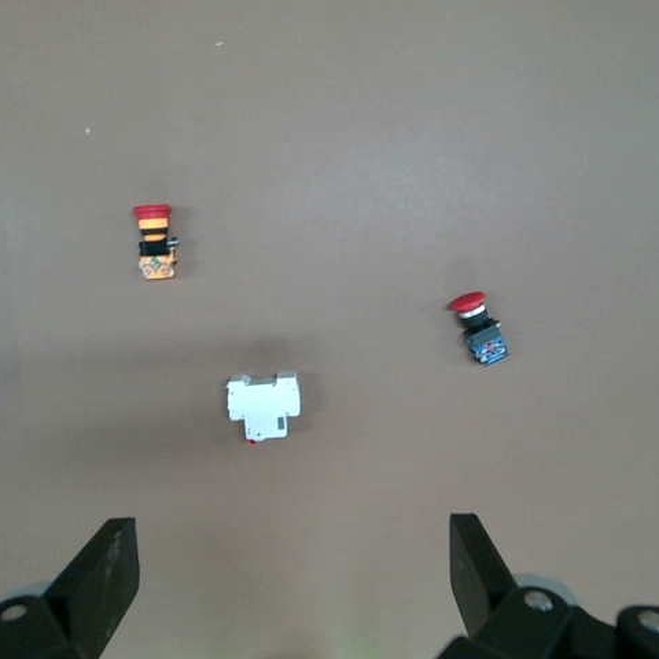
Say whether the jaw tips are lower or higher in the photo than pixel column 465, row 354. Lower
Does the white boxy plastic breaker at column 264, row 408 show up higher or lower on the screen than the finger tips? Higher
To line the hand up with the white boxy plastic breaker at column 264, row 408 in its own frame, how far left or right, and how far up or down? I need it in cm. Left 5.5cm and down 7.2cm
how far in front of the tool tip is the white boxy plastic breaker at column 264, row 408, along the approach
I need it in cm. 41.1cm
